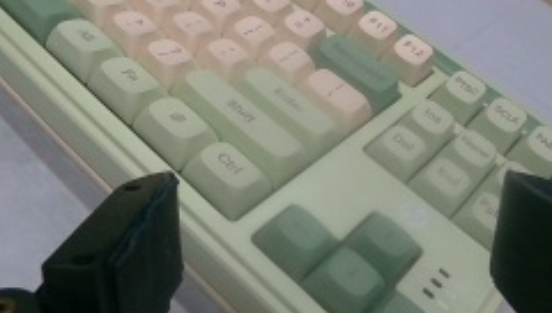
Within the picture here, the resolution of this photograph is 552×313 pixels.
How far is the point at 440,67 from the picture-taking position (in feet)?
0.722

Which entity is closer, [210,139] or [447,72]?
[210,139]

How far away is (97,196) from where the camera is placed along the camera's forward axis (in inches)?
6.50

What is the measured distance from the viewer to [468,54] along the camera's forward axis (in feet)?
0.996

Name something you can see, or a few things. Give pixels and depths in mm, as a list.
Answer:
- arrow keys [353,261]: 137 mm

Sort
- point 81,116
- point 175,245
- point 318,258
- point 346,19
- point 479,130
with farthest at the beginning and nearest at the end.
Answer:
point 346,19, point 479,130, point 81,116, point 318,258, point 175,245

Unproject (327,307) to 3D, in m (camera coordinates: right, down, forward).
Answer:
(0.014, 0.041, 0.133)

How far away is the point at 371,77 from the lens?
19.3cm

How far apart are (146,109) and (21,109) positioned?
0.180ft

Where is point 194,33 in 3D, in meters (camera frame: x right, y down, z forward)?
(-0.030, -0.045, 0.189)

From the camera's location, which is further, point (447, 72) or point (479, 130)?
point (447, 72)

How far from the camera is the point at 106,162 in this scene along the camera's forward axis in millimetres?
157

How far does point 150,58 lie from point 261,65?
4.2cm

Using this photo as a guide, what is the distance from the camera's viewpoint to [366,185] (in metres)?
0.166

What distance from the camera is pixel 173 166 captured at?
0.507 ft

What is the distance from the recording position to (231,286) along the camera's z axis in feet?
0.459

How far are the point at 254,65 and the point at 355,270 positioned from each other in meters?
0.090

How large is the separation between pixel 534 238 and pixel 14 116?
168 mm
